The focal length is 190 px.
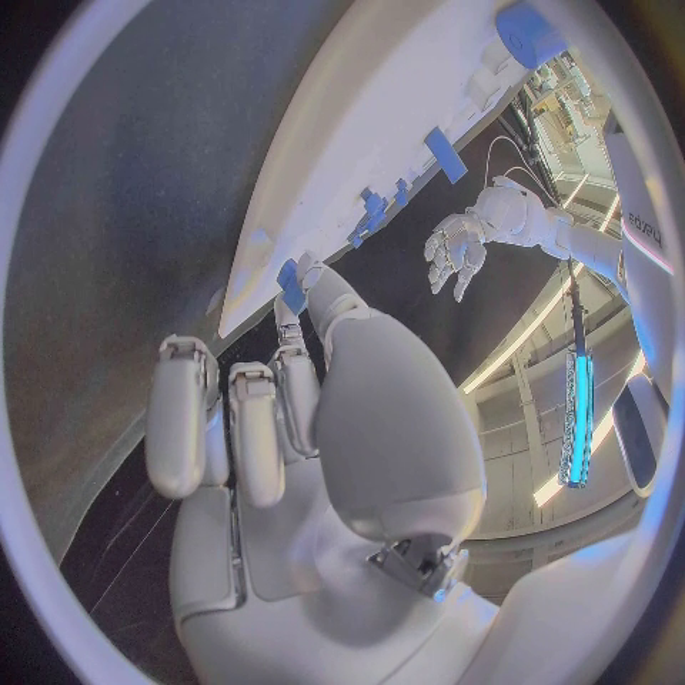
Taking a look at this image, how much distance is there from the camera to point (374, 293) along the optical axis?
1095mm

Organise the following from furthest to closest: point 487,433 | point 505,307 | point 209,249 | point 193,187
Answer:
point 487,433, point 505,307, point 209,249, point 193,187

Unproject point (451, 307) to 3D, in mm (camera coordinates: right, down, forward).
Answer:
(721, -171, 1065)

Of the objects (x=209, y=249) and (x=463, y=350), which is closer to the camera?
(x=209, y=249)

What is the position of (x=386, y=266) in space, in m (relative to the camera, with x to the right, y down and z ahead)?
(0.285, -0.343, 1.038)

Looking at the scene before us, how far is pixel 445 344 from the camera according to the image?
115.7cm

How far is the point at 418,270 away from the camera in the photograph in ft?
3.342

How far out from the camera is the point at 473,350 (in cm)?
113.9

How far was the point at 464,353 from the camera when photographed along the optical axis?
3.794ft

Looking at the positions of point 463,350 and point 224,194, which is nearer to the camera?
point 224,194

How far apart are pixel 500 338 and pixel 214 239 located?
1.583 metres

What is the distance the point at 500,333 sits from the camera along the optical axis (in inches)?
41.91

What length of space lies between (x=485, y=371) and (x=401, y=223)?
2144 millimetres

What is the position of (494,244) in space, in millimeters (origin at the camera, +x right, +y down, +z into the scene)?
(953, -467, 867)

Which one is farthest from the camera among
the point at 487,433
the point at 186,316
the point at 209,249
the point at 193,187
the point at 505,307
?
the point at 487,433

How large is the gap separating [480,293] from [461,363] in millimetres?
412

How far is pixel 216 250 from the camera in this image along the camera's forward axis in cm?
7.6

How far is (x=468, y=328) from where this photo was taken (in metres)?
1.093

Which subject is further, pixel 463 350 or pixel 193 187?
pixel 463 350

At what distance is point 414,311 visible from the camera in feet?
3.645

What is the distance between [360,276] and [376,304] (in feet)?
0.542

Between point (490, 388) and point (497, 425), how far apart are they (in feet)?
2.003

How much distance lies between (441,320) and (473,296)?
24.5 cm
